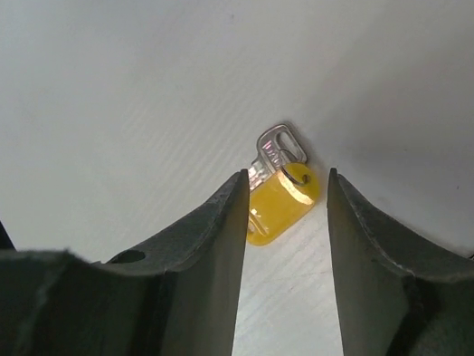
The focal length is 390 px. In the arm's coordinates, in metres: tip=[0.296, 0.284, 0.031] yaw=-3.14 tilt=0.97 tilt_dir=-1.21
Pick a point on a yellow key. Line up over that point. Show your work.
Yellow key: pixel (286, 195)
Where the gripper would land: (304, 178)
Error right in the image: about -0.009 m
Error up in the image: about -0.007 m
Image right, in the arm's axes = (cos(yaw), sin(yaw)) = (cos(-3.14), sin(-3.14)) = (-1.000, -0.002)
Image up, in the arm's axes = (-sin(yaw), cos(yaw)) = (0.002, -1.000)
Move = error right * image right + error up * image up = -0.009 * (-1.000, -0.002) + (-0.007) * (0.002, -1.000) = (0.009, 0.007) m
Goal = tip + move = (0.296, 0.284) + (0.009, 0.007) = (0.305, 0.291) m
Distance to move = sqrt(0.009^2 + 0.007^2) = 0.011 m
Lined up already (within 0.02 m)? 0.011 < 0.02, so yes
